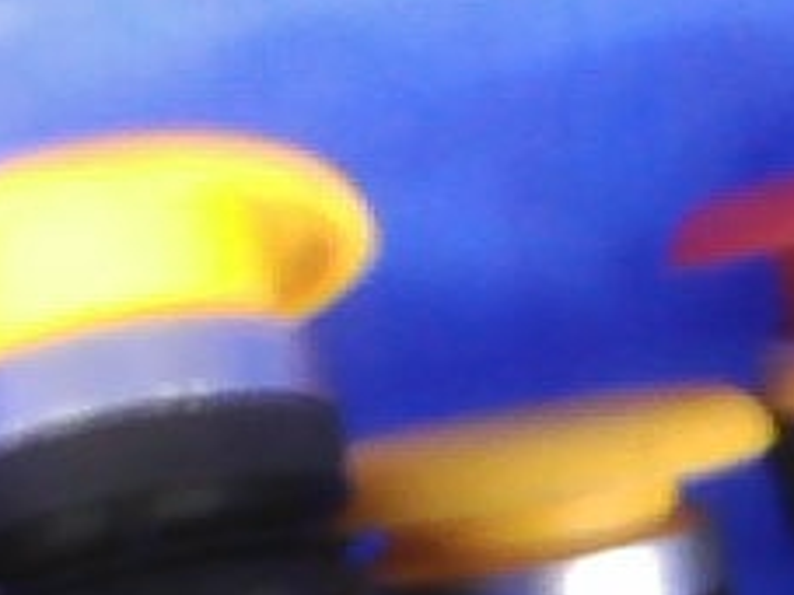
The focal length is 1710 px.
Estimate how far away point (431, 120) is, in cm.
15.3
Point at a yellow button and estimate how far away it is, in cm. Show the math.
Position in the image: (61, 243)
Edge pixels: (78, 145), (110, 328)
Size in pixels = √((110 - 78)² + (328 - 145)²) = 186 px
True size ≈ 1.2 cm
Distance = focal length · true size / size in pixels = 1710 · 1.2 / 186 = 11.0 cm
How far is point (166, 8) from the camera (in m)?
0.15
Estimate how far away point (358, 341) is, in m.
0.15
